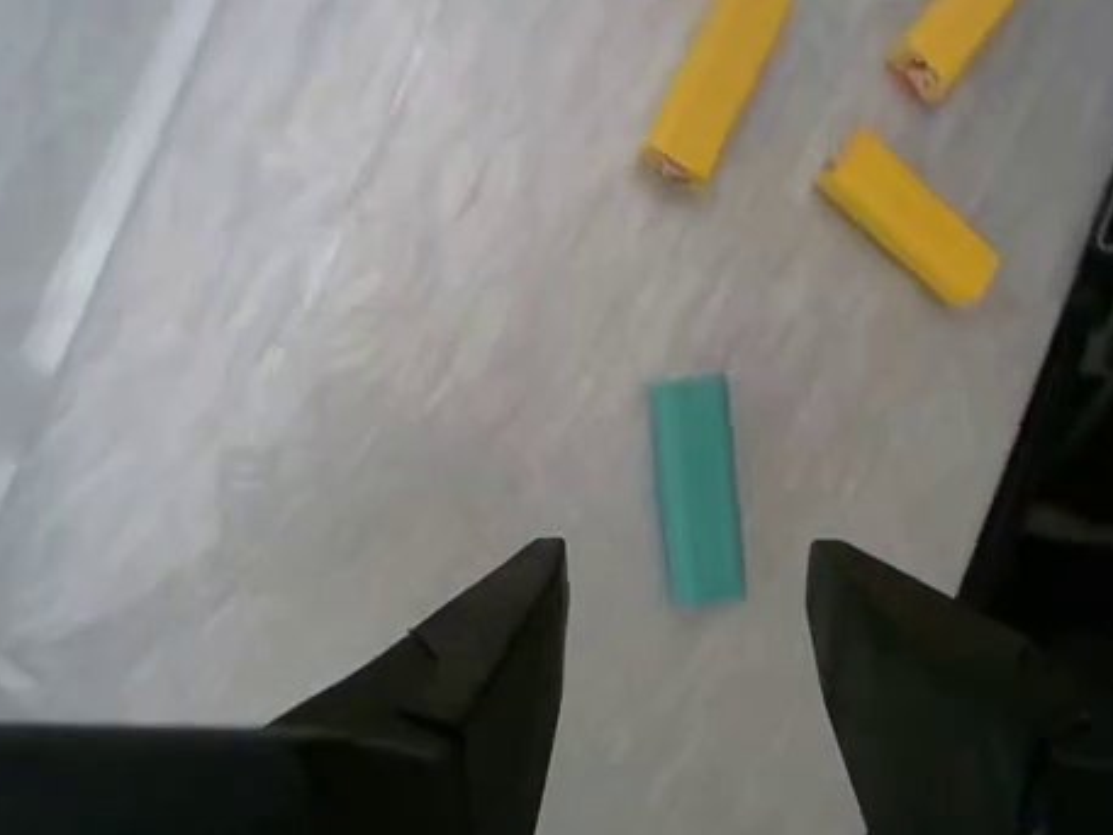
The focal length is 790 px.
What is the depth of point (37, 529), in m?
0.218
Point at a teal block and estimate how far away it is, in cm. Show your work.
Pixel: (695, 488)
Endpoints: (686, 377), (705, 605)
Apparent span = √((705 − 686)² + (605 − 377)²) = 229 px
True span ≈ 7.5 cm
Depth = focal length × true span / apparent span = 790 × 7.5 / 229 = 25.9 cm
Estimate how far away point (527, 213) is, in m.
0.255
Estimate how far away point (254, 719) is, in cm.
23.6
